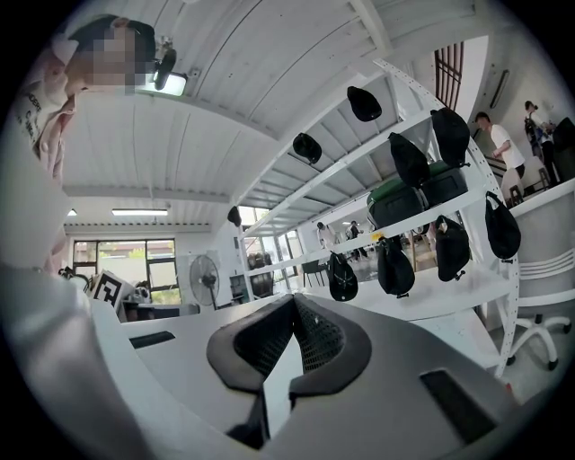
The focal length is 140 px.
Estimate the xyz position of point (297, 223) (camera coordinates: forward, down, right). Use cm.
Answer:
(166.0, -6.7, 8.0)

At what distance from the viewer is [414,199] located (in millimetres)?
546

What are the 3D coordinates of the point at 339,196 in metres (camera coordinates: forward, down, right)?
(1.158, -0.290, 0.427)

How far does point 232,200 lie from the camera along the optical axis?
3050 millimetres

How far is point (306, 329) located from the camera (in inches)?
3.22

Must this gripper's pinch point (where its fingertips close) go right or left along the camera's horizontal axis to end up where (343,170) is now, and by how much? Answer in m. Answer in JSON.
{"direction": "right", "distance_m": 0.327}

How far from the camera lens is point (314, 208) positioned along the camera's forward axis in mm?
1311

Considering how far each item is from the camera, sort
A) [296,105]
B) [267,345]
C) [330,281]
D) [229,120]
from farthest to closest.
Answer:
[296,105] > [229,120] > [330,281] > [267,345]

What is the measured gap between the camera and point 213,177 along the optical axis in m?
2.352

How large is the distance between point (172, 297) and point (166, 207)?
2.608 meters

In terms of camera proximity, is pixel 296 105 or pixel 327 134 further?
pixel 296 105

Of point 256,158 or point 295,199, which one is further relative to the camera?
point 256,158

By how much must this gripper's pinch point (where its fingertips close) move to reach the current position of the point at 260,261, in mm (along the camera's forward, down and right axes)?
(4766, 1177, -1148)

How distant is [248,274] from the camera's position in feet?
4.566

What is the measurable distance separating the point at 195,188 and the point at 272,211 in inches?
94.87

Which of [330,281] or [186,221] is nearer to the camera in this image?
[330,281]

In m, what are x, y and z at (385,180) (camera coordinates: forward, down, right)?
(0.999, -0.420, 0.815)

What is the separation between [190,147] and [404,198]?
100.67 inches

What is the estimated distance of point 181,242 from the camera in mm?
3490

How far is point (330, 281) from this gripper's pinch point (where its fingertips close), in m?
0.649

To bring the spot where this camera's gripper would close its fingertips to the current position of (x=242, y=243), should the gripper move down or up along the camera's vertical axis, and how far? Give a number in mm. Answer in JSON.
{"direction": "down", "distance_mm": 115}

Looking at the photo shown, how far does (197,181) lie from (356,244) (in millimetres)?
2938

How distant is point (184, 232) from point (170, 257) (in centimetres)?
92.0

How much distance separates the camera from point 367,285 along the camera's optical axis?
3.357 ft

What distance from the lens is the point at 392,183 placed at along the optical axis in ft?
2.052

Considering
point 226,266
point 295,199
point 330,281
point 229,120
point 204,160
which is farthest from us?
point 226,266

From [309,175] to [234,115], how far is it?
48.28 inches
